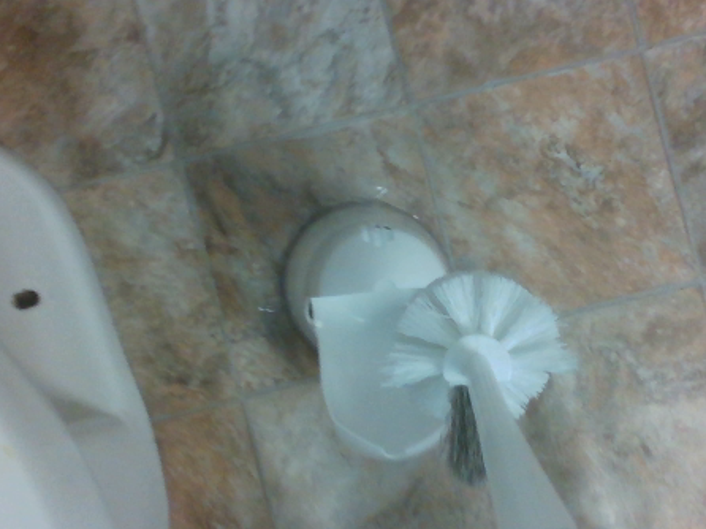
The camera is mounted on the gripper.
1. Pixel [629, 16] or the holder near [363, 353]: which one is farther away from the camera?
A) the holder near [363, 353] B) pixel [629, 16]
B
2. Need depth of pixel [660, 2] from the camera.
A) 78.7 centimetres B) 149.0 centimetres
A
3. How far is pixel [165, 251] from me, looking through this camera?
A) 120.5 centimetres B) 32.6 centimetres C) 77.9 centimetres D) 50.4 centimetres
C
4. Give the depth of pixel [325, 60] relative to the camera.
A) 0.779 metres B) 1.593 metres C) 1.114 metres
A
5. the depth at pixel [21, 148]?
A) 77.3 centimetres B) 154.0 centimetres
A
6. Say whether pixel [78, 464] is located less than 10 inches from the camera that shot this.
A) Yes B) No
B
